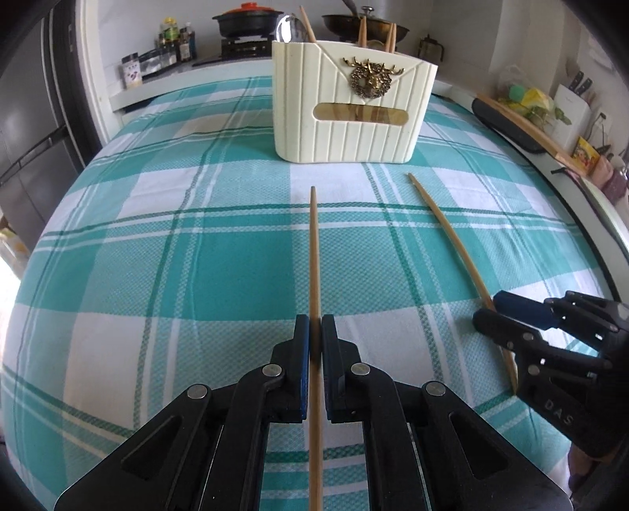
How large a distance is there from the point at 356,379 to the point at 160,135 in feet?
1.34

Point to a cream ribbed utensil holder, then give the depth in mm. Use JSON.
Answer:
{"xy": [350, 106], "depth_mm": 188}

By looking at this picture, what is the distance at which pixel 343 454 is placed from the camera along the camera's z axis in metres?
0.09

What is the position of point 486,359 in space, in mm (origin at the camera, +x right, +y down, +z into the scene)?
(118, 67, 123)

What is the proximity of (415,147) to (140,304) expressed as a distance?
35.2 cm

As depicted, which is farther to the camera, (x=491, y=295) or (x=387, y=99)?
(x=387, y=99)

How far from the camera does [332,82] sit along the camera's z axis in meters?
0.17

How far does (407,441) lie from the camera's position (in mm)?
44

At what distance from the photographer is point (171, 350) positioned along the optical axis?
11.9 cm

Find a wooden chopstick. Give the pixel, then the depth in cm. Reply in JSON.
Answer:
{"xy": [313, 251], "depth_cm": 15.5}

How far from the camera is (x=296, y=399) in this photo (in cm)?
6.6

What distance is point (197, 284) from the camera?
14.7 centimetres

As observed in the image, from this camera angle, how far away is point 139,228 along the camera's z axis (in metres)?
0.17

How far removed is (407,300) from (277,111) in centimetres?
19.9

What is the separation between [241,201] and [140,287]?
108 millimetres

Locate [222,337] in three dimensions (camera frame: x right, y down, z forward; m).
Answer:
(-0.052, 0.044, 0.128)

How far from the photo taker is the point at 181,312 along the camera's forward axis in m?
0.13

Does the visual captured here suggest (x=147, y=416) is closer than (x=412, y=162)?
Yes

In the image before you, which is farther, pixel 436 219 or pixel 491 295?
pixel 436 219
